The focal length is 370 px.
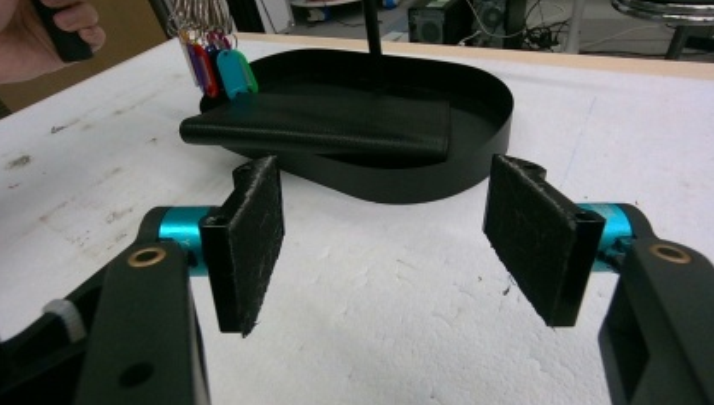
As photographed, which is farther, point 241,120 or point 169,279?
point 241,120

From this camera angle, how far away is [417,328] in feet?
0.594

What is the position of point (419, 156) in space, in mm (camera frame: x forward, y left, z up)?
(231, -39, 29)

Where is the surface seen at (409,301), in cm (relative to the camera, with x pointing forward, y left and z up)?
(19.3, -2.7, -5.1)

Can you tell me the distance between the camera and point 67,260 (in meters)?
0.265

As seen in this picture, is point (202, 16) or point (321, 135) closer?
point (321, 135)

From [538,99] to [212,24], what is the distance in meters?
0.281

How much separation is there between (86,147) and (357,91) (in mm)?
299

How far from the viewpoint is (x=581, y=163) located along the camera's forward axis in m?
0.247

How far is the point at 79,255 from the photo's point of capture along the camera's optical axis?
0.267 m

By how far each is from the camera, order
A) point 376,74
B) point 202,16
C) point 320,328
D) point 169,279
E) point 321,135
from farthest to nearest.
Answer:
point 376,74 → point 202,16 → point 321,135 → point 320,328 → point 169,279

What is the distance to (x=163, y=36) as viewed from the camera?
6.134 feet

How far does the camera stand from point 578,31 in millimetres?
1507

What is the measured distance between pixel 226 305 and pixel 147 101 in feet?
1.568

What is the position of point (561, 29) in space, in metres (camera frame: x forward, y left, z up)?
(1.800, -0.994, 0.841)

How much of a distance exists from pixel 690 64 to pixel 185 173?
1.531ft

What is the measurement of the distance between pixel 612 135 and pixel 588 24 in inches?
83.57

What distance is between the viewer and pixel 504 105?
27.8 centimetres

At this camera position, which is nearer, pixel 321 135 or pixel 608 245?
pixel 608 245

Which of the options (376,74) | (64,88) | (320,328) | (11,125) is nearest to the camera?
(320,328)

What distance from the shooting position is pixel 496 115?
0.295 metres

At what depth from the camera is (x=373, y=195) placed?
0.820 ft

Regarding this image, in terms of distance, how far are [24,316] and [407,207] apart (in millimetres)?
252
